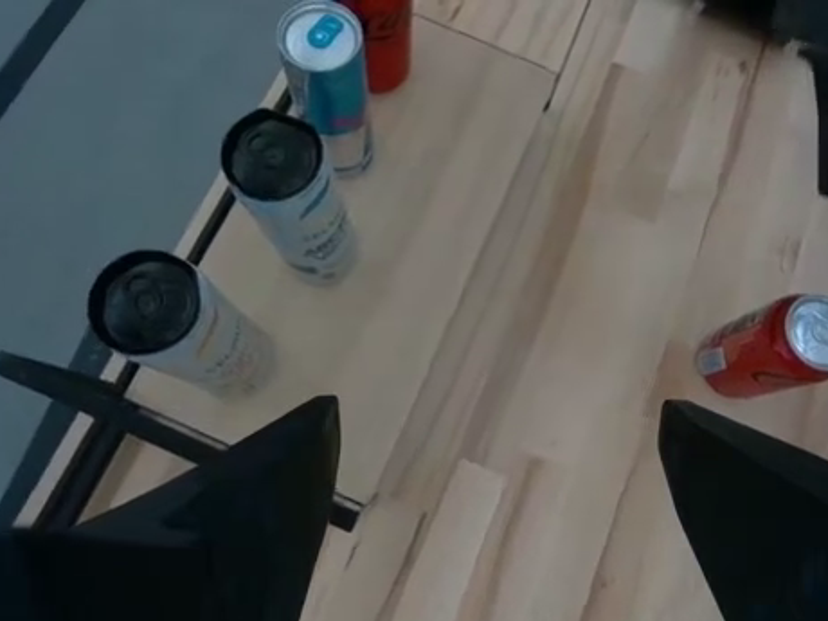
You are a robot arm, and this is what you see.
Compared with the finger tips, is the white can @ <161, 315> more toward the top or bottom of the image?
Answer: Top
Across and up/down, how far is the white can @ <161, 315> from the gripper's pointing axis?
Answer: Left: 15.9 centimeters / down: 3.5 centimeters
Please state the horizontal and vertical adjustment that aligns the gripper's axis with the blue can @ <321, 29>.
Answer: Left: 9.9 centimeters / up: 10.8 centimeters
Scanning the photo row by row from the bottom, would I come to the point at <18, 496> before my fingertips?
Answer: Yes
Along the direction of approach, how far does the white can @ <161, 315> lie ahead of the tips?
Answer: About 17.3 centimeters
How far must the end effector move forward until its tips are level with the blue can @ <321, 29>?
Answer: About 30.3 centimeters
